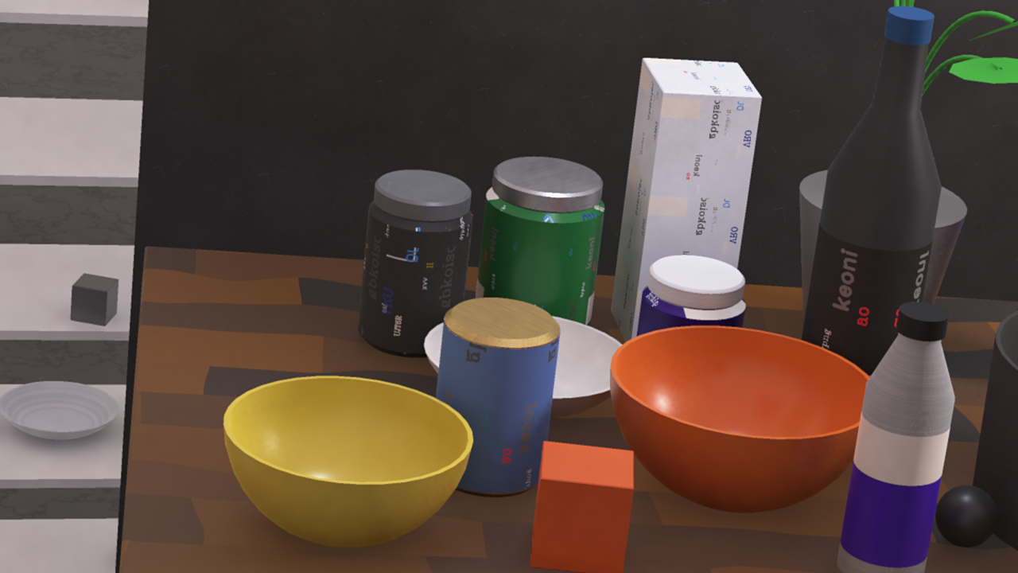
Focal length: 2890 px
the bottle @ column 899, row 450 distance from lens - 1.75m
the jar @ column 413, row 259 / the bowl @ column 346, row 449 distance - 0.21m
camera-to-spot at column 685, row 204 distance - 2.04m
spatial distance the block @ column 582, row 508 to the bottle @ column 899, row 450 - 0.19m
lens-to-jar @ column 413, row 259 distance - 2.00m
